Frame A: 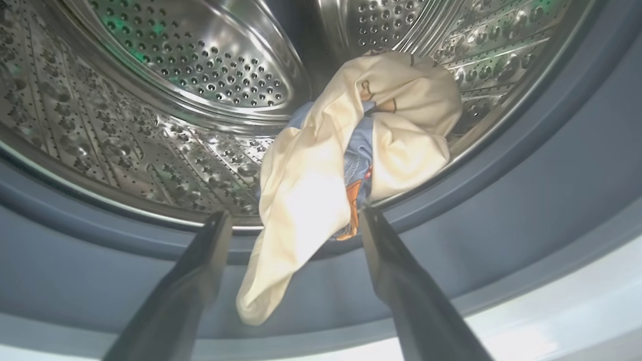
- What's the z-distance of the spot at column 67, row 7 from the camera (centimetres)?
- Approx. 32.7 centimeters.
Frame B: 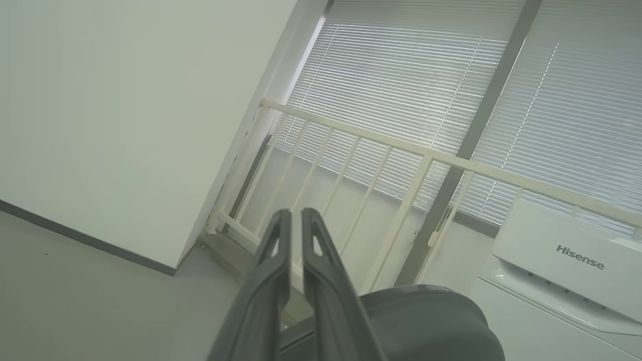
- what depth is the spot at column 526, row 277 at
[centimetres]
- Approx. 41.1 centimeters.
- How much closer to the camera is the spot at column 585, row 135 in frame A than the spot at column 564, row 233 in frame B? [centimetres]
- 27.9 centimeters.
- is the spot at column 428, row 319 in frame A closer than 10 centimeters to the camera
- Yes.
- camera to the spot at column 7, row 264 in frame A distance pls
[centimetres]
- Approx. 11.5 centimeters.
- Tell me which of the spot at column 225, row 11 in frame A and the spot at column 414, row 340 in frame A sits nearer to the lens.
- The spot at column 414, row 340 in frame A.
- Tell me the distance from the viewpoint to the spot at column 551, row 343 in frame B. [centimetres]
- Approx. 38.0 centimeters.
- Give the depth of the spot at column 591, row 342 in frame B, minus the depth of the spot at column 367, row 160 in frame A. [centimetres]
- 17.2 centimeters.
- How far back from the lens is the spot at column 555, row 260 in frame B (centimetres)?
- Approx. 40.3 centimeters.
